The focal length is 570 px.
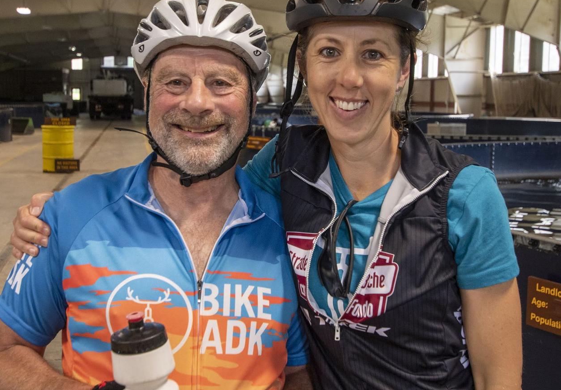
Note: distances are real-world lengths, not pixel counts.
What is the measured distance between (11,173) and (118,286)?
1250 cm

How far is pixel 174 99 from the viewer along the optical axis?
2.08 meters

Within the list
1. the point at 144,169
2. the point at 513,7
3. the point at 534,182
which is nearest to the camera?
the point at 144,169

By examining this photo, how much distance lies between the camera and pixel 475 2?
59.1 feet

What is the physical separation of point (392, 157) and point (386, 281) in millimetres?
453

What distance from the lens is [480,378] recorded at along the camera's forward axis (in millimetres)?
1815

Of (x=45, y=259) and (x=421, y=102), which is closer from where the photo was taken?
(x=45, y=259)

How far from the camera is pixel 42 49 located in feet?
142

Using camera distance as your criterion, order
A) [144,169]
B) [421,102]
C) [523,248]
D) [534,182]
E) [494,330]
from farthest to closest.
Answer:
[421,102]
[534,182]
[523,248]
[144,169]
[494,330]

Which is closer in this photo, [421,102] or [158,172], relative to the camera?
[158,172]

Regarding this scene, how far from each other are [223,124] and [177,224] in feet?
1.34

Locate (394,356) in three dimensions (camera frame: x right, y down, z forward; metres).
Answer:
(0.36, 0.51, 1.82)

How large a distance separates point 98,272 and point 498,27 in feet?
90.8

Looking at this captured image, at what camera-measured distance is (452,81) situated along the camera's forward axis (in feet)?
87.4

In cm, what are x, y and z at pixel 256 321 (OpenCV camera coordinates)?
(-8, 43, 194)

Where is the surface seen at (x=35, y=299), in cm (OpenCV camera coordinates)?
(-81, 34, 187)

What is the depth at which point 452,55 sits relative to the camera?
26181 mm

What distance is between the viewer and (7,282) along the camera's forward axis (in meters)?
1.91

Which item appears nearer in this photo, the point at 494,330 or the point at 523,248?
the point at 494,330

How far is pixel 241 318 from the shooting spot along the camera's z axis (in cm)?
192

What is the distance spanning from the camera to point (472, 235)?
170 cm

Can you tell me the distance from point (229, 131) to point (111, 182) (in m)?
0.47

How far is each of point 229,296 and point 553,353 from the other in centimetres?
164
